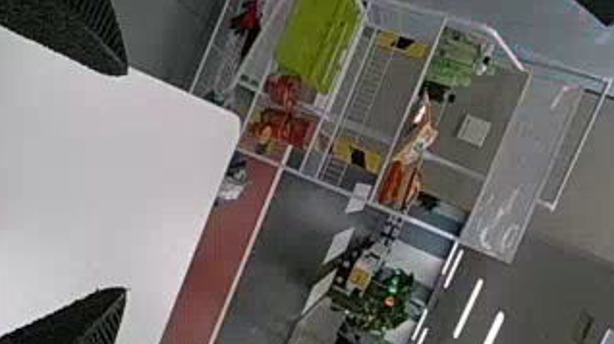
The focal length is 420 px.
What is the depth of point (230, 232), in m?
2.959
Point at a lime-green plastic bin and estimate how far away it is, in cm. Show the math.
Location: (323, 20)
Edge pixels: (286, 23), (345, 47)
Span in pixels = sqrt((345 - 286)**2 + (47 - 23)**2) = 64 px
Physical span ~ 25.4 cm
Depth = focal length * physical span / span in pixels = 420 * 25.4 / 64 = 166.7 cm
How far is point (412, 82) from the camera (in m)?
2.187
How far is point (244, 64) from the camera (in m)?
1.855
